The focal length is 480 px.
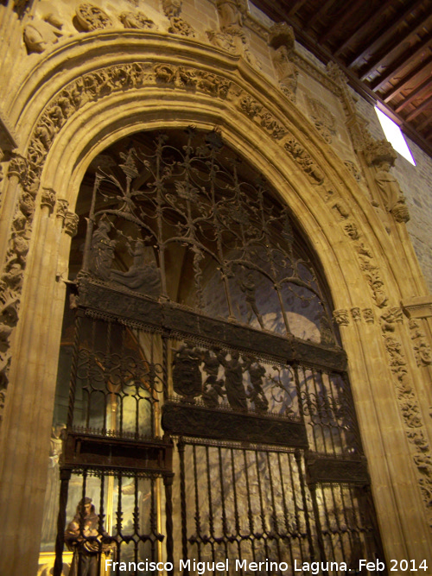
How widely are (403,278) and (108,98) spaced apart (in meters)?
4.22

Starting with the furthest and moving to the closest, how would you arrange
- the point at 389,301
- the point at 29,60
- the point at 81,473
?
the point at 389,301 → the point at 29,60 → the point at 81,473

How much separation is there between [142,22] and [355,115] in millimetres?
3881

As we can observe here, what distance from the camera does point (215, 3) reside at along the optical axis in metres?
7.09

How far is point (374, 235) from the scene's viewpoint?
21.6 ft

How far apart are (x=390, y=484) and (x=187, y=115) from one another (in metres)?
4.88

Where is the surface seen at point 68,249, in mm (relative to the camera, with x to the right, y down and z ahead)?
(-1252, -330, 4102)

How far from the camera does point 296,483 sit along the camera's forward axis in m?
6.73

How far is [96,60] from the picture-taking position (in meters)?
5.02

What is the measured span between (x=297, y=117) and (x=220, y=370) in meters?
4.34

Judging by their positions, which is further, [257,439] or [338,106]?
[338,106]

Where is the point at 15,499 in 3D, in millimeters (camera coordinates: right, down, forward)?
(-1181, 1245, 2838)

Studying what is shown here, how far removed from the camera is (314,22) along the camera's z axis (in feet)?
29.3

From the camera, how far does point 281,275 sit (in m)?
8.32

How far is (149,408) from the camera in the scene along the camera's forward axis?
9.51m

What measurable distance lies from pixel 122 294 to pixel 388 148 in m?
5.10

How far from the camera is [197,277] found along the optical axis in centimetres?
495

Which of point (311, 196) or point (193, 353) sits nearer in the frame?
point (193, 353)

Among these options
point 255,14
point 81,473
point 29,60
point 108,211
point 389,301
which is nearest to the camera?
point 81,473

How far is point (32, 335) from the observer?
11.0 ft

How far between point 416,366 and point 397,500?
153cm

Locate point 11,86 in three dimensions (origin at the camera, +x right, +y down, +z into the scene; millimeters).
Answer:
(-1628, -1604, 3844)

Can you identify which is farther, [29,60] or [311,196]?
[311,196]
